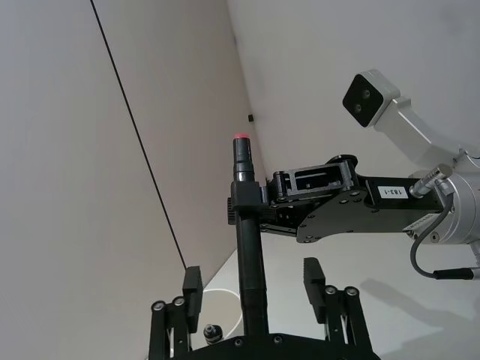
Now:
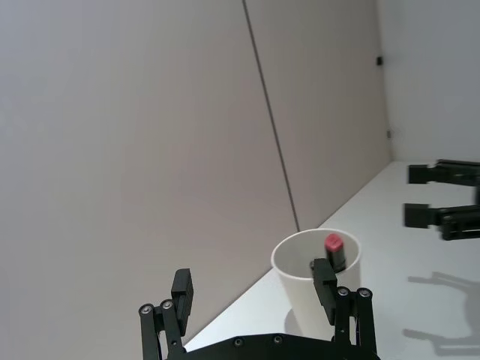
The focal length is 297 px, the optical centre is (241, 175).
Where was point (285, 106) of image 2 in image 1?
[167, 166]
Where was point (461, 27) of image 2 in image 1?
[307, 94]
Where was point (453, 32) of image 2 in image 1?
[302, 97]
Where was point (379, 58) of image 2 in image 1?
[250, 115]
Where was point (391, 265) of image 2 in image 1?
[277, 307]
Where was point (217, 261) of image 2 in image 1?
[101, 343]
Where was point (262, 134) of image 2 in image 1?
[145, 196]
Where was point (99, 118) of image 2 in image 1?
out of view
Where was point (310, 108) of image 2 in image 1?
[192, 164]
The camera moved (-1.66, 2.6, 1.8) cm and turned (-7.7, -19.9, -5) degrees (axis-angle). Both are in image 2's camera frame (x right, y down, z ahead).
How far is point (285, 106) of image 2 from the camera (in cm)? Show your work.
Same point in image 1: (167, 166)
Lens distortion: small
Without the rotation = (167, 166) rotated by (7.7, 19.9, 5) degrees = (274, 124)
Disparity in y = 124 - 106 = 18 px
Pixels from centre = 124 - 175 = -51 px
Depth = (focal length * move down - pixels from centre * move ahead) / disparity = (297 * 2.6 - (-51) * 1.8) / 18 = (772.2 - (-91.8)) / 18 = 864 / 18 = 48.0 cm
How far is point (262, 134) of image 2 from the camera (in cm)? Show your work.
Same point in image 1: (145, 196)
Lens distortion: small
Without the rotation = (145, 196) rotated by (7.7, 19.9, 5) degrees = (252, 152)
Disparity in y = 152 - 134 = 18 px
Pixels from centre = 152 - 175 = -23 px
Depth = (focal length * move down - pixels from centre * move ahead) / disparity = (297 * 2.6 - (-23) * 1.8) / 18 = (772.2 - (-41.4)) / 18 = 813.6 / 18 = 45.2 cm
